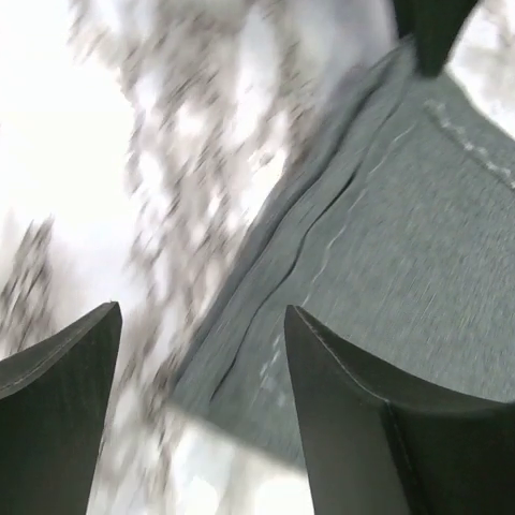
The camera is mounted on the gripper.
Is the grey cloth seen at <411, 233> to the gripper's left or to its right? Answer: right
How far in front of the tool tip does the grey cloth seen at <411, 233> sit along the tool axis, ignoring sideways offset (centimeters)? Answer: 9.3 cm
